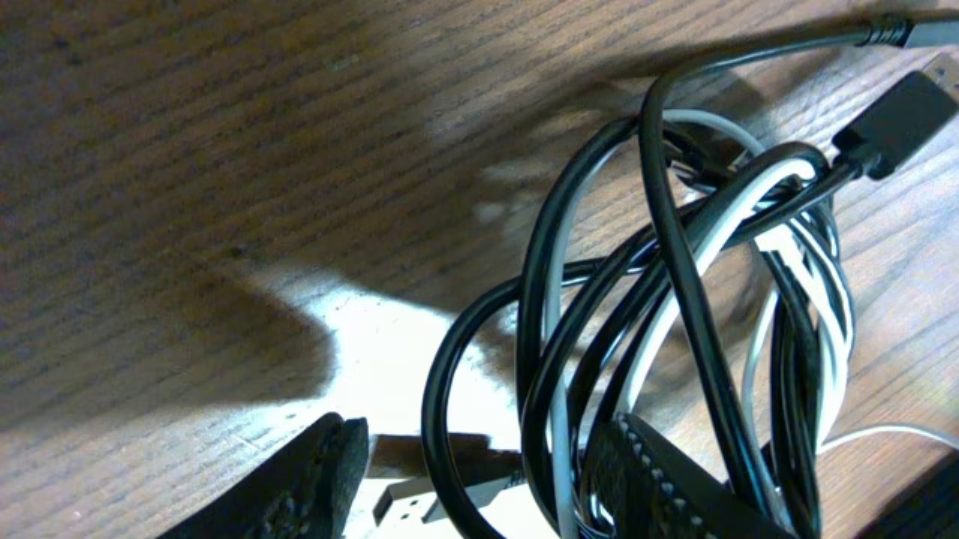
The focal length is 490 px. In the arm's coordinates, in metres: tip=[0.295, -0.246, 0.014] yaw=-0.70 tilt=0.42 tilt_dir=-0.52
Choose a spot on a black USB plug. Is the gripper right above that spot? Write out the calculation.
Black USB plug: at (893, 128)
Spot straight below the gripper: (436, 373)
Gap right in the image ≈ 0.104 m
Gap up in the image ≈ 0.057 m
Image right, in the arm's axes = (cos(yaw), sin(yaw)) = (cos(-0.70), sin(-0.70)) = (0.765, -0.644)
Image up, in the arm's axes = (-sin(yaw), cos(yaw)) = (0.644, 0.765)
Move = gap right · image right + gap up · image up = 0.104 · (0.765, -0.644) + 0.057 · (0.644, 0.765) = (0.116, -0.023) m
Goal = tip + move = (0.295, -0.246) + (0.116, -0.023) = (0.411, -0.269) m
Distance to move = √(0.116² + (-0.023)²) = 0.118 m
Lined up (within 0.02 m)? 0.118 ≥ 0.02, so no
